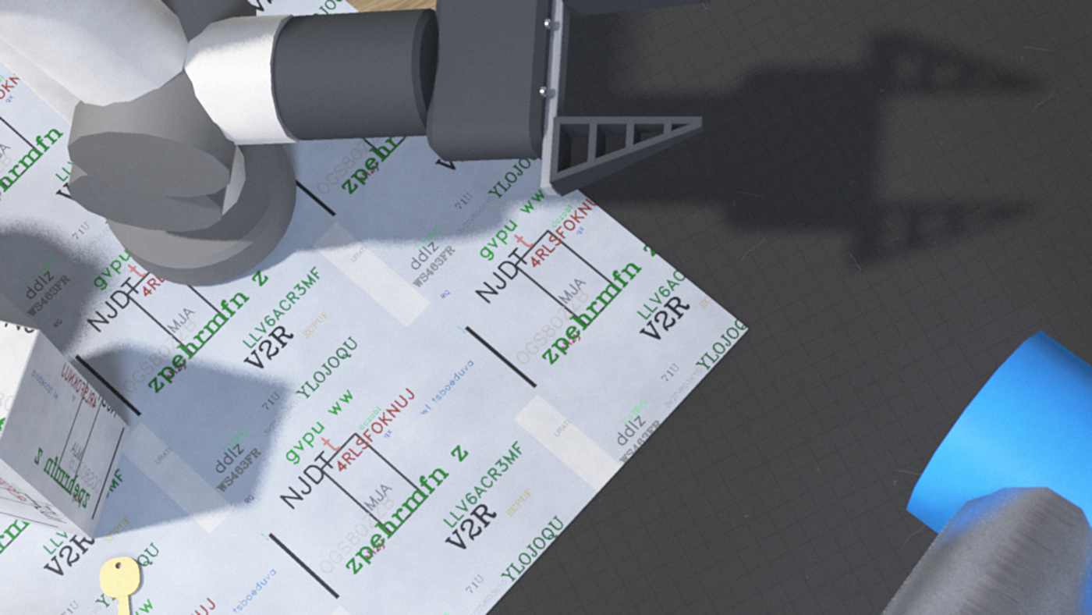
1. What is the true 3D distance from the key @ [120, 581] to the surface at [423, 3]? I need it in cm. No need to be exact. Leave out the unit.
123
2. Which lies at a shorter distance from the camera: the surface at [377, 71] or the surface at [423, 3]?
surface at [377, 71]
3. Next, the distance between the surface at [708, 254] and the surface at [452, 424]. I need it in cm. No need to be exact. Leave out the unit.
17
